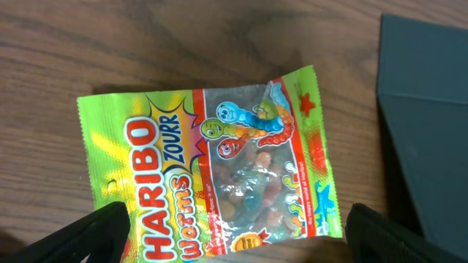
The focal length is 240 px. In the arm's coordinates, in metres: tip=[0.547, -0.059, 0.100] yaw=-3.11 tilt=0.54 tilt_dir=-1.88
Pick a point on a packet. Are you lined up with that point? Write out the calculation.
Packet: pixel (208, 156)
Going straight down, the gripper lands at: (212, 182)
Error right in the picture ≈ -0.002 m
Error up in the picture ≈ 0.018 m
Picture right, in the arm's axes = (cos(yaw), sin(yaw)) = (cos(-3.11), sin(-3.11)) = (-1.000, -0.032)
Picture up, in the arm's axes = (-sin(yaw), cos(yaw)) = (0.032, -1.000)
Move = error right × picture right + error up × picture up = -0.002 × (-1.000, -0.032) + 0.018 × (0.032, -1.000) = (0.003, -0.018) m
New position = tip + move = (0.547, -0.059) + (0.003, -0.018) = (0.550, -0.077) m
Length of the move = √(0.003² + (-0.018)²) = 0.018 m
Lined up (within 0.02 m)? 0.018 < 0.02, so yes
